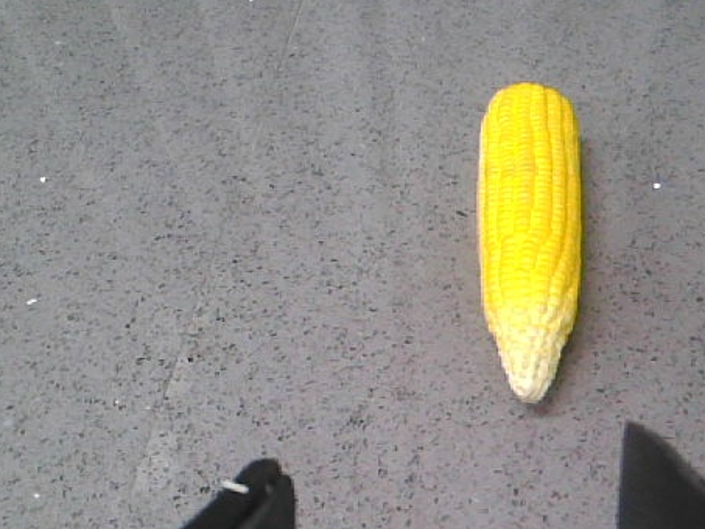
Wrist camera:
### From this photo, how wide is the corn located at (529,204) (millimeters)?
44

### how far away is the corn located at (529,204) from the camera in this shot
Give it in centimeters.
33.7

